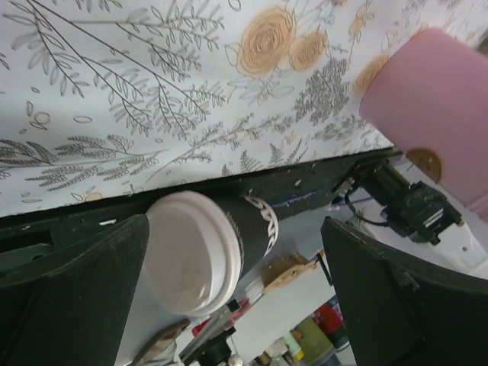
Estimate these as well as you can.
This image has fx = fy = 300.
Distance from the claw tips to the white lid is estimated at 0.06 m.
